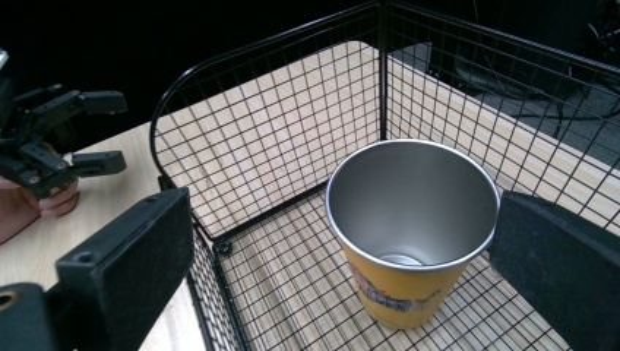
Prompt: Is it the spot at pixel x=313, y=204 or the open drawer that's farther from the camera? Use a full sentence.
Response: I don't see any open drawer in this image.

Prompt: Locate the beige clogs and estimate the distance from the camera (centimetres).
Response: I don't see any beige clogs in this image.

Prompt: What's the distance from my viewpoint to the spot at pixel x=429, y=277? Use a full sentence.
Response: Judging by eye, the spot at pixel x=429, y=277 is 14.2 centimetres from the camera.

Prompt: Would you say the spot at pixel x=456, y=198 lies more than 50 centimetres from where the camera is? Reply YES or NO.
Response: NO

